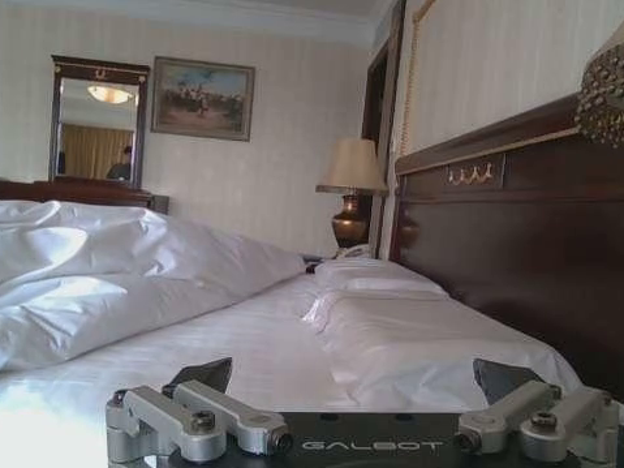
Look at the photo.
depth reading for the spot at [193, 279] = 1.38 m
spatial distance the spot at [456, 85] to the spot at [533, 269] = 1.06 m
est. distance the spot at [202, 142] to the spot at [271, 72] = 0.81 m
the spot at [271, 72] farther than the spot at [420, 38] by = 1.60 m
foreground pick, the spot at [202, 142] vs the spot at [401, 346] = the spot at [401, 346]
